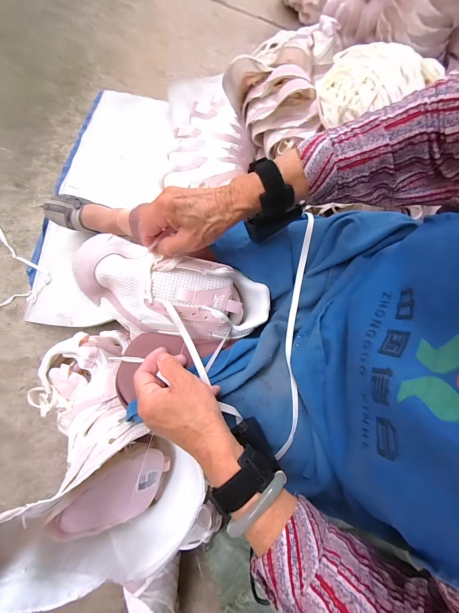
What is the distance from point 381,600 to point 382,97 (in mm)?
644

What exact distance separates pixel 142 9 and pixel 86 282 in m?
1.258

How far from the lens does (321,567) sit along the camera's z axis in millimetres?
195

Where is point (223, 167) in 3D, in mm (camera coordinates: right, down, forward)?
(-15, -343, 658)

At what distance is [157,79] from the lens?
0.922 meters

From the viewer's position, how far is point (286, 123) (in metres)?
0.564

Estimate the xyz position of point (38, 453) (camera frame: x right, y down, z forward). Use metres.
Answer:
(-0.479, 0.367, 0.666)

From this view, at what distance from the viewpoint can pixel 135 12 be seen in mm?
973

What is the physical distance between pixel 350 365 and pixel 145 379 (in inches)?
8.22

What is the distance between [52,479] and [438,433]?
31.96 inches

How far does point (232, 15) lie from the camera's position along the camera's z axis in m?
0.982

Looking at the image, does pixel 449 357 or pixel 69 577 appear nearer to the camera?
pixel 449 357

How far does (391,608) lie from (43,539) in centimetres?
30.0

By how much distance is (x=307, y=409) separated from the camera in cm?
31.6

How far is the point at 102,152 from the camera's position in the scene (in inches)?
32.63

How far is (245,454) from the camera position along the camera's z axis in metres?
0.244

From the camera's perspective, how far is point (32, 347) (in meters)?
0.712

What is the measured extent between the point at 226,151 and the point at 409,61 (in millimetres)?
385

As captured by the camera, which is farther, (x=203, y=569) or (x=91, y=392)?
(x=203, y=569)

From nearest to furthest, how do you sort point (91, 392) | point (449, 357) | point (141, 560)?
1. point (449, 357)
2. point (141, 560)
3. point (91, 392)

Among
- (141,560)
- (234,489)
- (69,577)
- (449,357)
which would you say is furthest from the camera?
(141,560)

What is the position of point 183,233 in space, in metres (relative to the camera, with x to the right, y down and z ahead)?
(-0.050, -0.080, 0.292)

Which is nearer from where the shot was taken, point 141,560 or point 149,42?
point 141,560
